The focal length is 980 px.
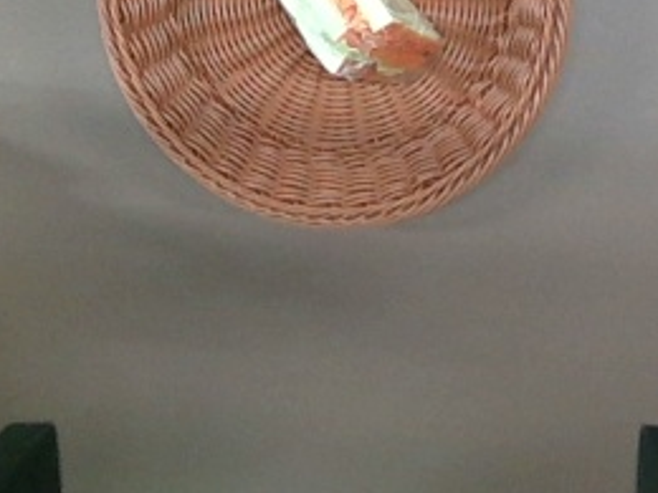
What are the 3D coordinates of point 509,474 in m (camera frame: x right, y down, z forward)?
(0.139, 0.171, 0.757)

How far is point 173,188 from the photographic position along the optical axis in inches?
27.80

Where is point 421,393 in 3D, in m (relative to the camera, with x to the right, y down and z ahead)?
(0.070, 0.107, 0.741)

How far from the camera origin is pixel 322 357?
2.425 ft

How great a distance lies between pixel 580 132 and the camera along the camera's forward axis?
662mm

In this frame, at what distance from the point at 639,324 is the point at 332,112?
0.888 ft

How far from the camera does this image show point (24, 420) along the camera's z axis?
781 millimetres

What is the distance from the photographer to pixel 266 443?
0.768 meters

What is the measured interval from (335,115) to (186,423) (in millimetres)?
268

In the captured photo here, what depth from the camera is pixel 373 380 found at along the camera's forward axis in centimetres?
74.2

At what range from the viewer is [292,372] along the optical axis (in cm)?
74.6

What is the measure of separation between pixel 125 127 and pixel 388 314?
0.751 ft

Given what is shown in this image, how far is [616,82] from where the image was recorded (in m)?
0.647

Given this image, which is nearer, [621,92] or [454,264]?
[621,92]

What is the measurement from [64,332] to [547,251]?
1.172ft

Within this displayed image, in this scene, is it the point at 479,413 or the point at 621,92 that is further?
the point at 479,413

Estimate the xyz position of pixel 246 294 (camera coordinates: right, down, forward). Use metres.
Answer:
(-0.057, 0.033, 0.729)

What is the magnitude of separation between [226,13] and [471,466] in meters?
0.381

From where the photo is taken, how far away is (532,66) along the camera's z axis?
602 mm

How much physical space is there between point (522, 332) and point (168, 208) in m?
0.269
